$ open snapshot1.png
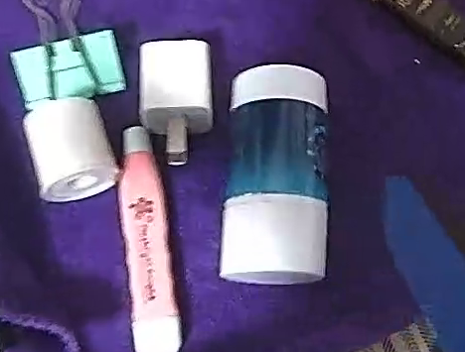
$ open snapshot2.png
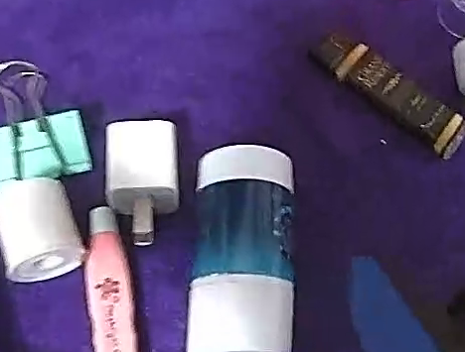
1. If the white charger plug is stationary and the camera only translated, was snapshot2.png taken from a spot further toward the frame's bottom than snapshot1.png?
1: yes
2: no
2
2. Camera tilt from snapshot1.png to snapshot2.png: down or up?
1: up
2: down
1
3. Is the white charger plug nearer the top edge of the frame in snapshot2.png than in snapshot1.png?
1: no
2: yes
1
